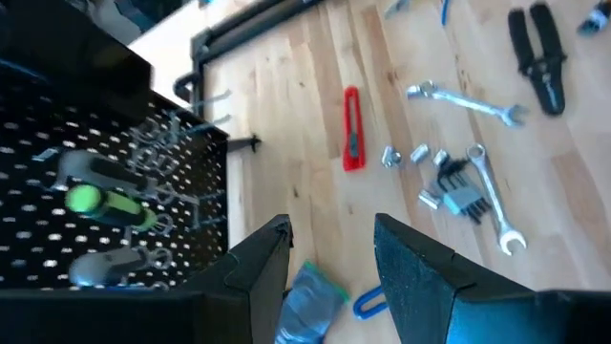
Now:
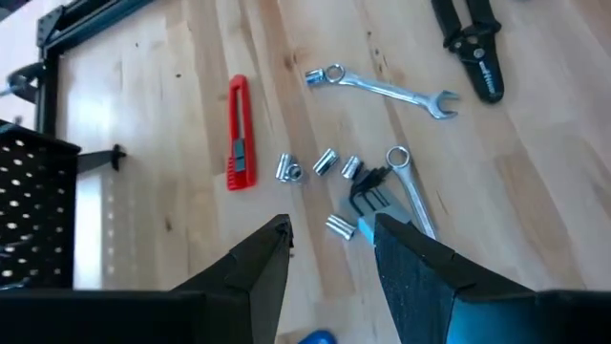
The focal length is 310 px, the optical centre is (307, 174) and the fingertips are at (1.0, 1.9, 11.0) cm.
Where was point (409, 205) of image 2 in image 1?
[482, 186]
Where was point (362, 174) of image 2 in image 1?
[448, 162]
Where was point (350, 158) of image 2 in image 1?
[439, 151]
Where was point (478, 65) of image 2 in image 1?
[545, 86]
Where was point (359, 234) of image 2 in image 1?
[443, 206]
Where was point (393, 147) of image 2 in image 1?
[473, 145]
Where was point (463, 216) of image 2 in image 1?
[524, 196]
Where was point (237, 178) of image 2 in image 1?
[350, 161]
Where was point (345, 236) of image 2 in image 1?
[432, 206]
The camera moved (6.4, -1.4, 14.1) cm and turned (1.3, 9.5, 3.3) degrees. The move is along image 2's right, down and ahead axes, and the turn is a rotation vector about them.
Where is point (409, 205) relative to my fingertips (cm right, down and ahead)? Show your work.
Match in image 1: (482, 186)
Lens distortion: small
With the camera's turn undone = (482, 186) rotated by (-1.3, -9.5, -3.3) degrees = (420, 184)
Shift in y = 184 - 205 = -21 px
Pixels from centre = 184 - 174 = 10 px
Depth = (focal length × move down - pixels from centre × move ahead) / shift = (310 × (-1.4) - 10 × 14.1) / (-21) = (-434 - 141) / (-21) = -575 / (-21) = 27.4 cm
Right of the camera = (x - centre x) × depth / focal length = (409 - 307) × 27.4 / 310 = 9.0 cm
Down from the camera = (y - centre y) × depth / focal length = (205 - 174) × 27.4 / 310 = 2.7 cm
From the fingertips = (right, down, depth) - fingertips = (9.0, 2.7, 27.4) - (1.0, 1.9, 11.0) = (8.0, 0.8, 16.4) cm
Is that point where the fingertips would close? no
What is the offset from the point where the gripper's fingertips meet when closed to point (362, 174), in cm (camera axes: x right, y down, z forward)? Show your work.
Match in image 1: (448, 162)
Lens distortion: small, but there's too little parallax to triangulate reliably
Estimated depth ≈ 29.4 cm
Right of the camera = (x - centre x) × depth / focal length = (362 - 307) × 29.4 / 310 = 5.2 cm
Down from the camera = (y - centre y) × depth / focal length = (174 - 174) × 29.4 / 310 = 0.0 cm
From the fingertips = (right, down, depth) - fingertips = (5.2, 0.0, 29.4) - (1.0, 1.9, 11.0) = (4.2, -1.9, 18.4) cm
Is that point where the fingertips would close? no
